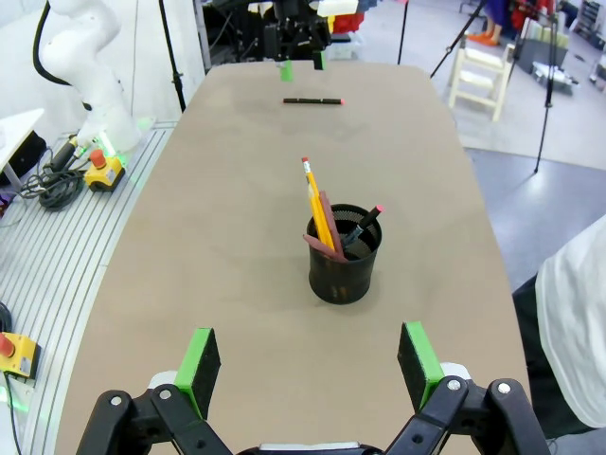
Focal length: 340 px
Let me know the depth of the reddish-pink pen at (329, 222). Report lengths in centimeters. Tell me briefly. It's 37.0 centimetres away.
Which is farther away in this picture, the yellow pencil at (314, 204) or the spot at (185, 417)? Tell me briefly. The yellow pencil at (314, 204), by depth.
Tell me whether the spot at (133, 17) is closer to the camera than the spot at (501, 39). Yes.
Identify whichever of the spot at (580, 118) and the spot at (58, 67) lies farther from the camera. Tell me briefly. Farther: the spot at (580, 118)
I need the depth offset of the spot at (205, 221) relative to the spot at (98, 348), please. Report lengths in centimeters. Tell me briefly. by 13.2 centimetres
